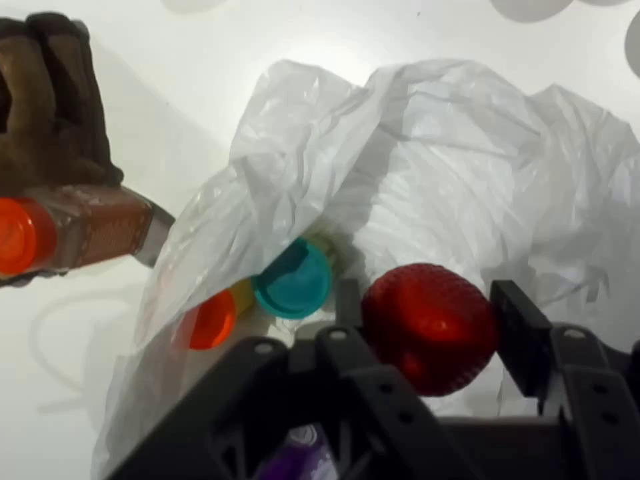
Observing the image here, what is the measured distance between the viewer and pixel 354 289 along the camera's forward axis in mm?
153

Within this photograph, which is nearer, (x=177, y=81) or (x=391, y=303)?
(x=391, y=303)

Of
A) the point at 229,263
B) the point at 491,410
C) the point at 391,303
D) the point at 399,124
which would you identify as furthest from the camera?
the point at 491,410

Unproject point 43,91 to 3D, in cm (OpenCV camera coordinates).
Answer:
(-18.6, -10.0, 33.7)

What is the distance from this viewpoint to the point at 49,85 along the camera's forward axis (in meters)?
0.345

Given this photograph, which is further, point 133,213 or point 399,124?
point 133,213

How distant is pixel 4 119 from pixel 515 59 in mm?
358

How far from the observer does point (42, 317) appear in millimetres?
427

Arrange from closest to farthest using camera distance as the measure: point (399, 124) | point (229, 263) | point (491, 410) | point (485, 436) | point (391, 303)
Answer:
point (485, 436)
point (391, 303)
point (229, 263)
point (399, 124)
point (491, 410)

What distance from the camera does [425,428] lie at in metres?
0.084

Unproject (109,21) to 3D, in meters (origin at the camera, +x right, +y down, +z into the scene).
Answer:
(-0.154, -0.160, 0.367)

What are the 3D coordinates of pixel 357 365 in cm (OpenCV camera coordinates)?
(0.8, 2.9, 11.0)

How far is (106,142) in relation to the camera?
15.00 inches

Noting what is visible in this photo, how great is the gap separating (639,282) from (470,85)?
0.161 m

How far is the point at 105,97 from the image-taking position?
0.377 metres

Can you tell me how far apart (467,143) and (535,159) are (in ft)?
0.134

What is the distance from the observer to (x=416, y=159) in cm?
30.6

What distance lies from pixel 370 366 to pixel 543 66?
9.98 inches

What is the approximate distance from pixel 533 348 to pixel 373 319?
1.97 inches

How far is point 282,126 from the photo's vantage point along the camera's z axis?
0.298 meters

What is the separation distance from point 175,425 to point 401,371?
3.05 inches

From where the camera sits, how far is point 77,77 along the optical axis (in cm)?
36.1
